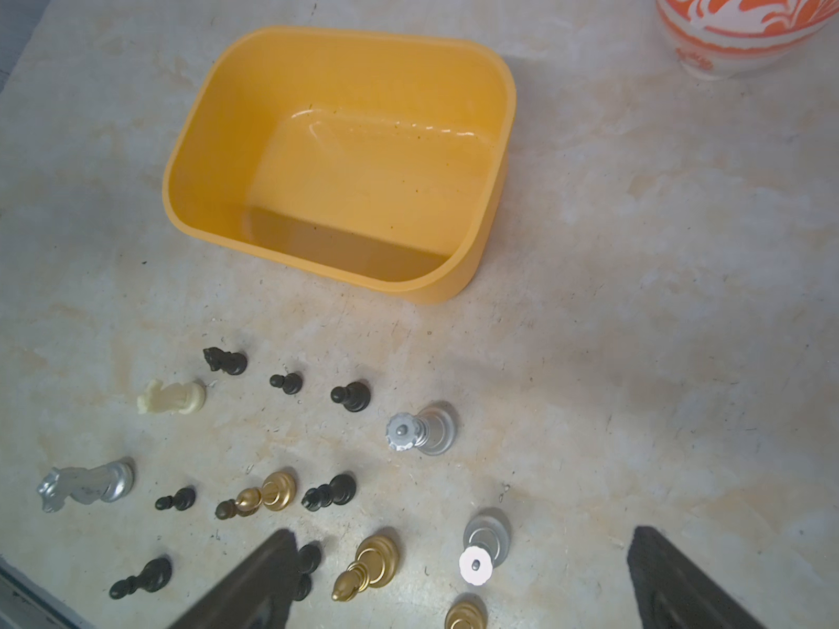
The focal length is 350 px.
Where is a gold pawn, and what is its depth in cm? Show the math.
Position in the image: (372, 571)
Endpoints: (350, 600), (390, 539)
Size in the image = √((390 - 350)² + (600 - 539)²) = 73 px
Real size ≈ 4.2 cm
Distance = focal length × real size / size in the image = 350 × 4.2 / 73 = 20.1 cm
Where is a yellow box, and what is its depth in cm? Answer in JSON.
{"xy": [336, 166], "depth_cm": 30.7}
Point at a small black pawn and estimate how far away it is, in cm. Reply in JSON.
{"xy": [151, 579], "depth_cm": 25.9}
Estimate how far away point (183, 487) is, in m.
0.280
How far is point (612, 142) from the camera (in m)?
0.265
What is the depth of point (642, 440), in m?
0.223
